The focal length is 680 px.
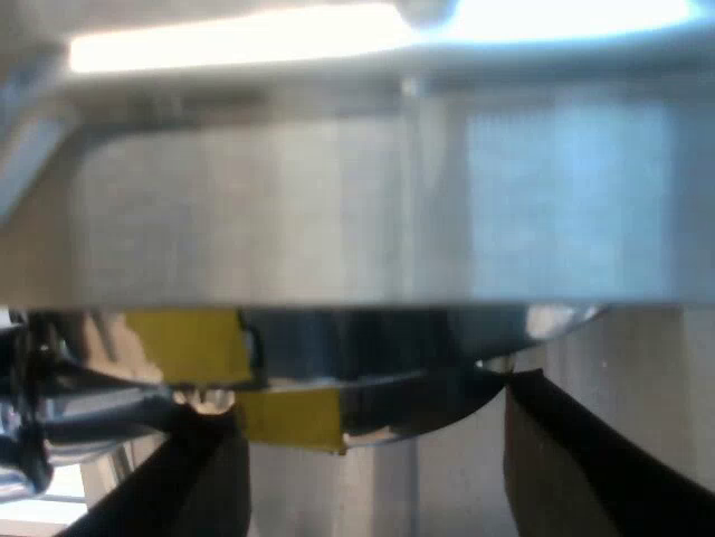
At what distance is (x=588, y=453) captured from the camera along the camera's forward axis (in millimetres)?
87

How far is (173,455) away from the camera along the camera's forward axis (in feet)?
0.304

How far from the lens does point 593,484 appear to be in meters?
0.080

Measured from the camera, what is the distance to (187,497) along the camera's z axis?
0.272ft

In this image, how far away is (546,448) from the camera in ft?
0.311

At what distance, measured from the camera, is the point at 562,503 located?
91 millimetres

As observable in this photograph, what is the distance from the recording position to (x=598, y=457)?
3.40 inches
